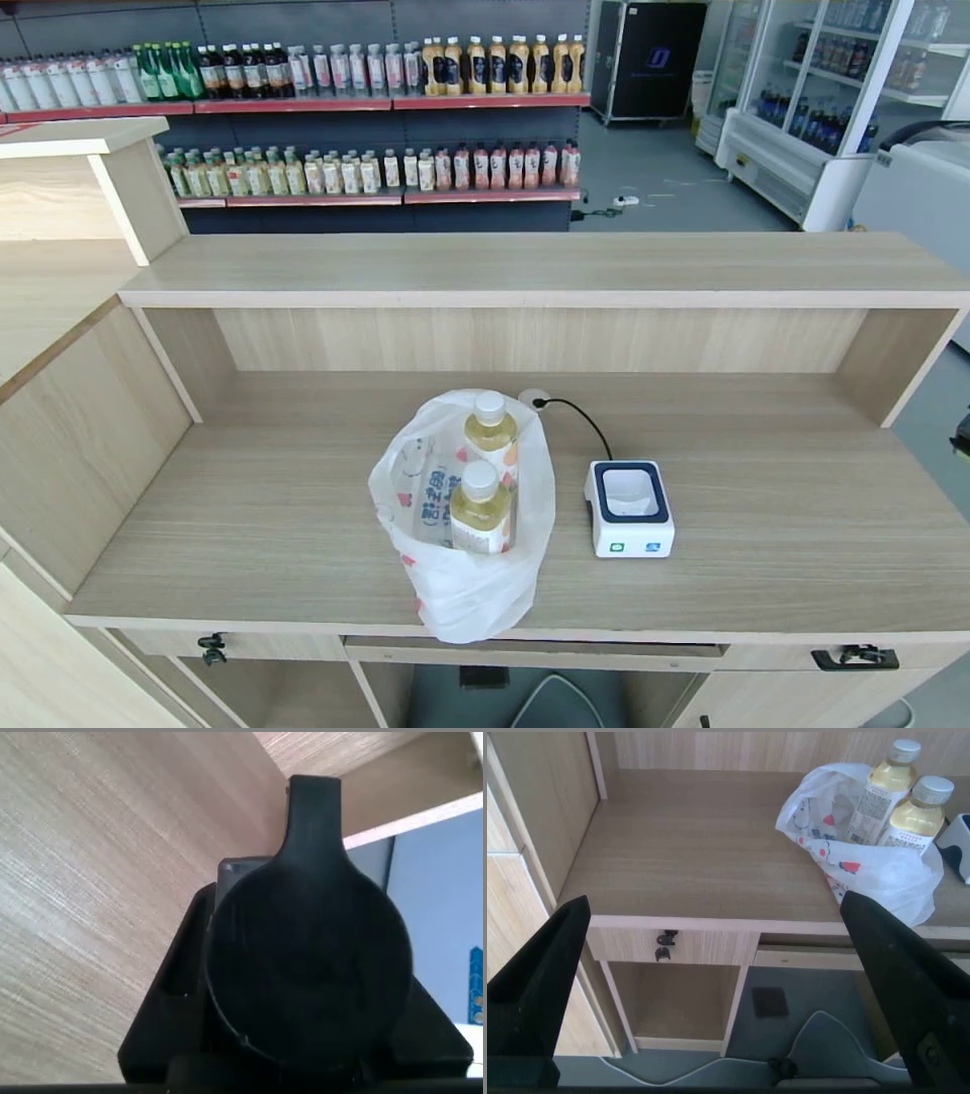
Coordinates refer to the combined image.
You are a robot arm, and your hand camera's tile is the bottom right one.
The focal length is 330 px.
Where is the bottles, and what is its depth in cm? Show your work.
Pixel: (919, 817)
Edge pixels: (899, 805), (941, 826)
Size in the image = √((941 - 899)² + (826 - 805)²) = 47 px
Actual size ≈ 5.7 cm
Depth = focal length · actual size / size in the image = 330 · 5.7 / 47 = 40.0 cm
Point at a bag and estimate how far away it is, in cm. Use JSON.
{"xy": [865, 863], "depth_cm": 42.8}
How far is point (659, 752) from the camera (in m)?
0.72
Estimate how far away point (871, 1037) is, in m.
1.04
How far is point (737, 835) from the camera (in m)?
0.60
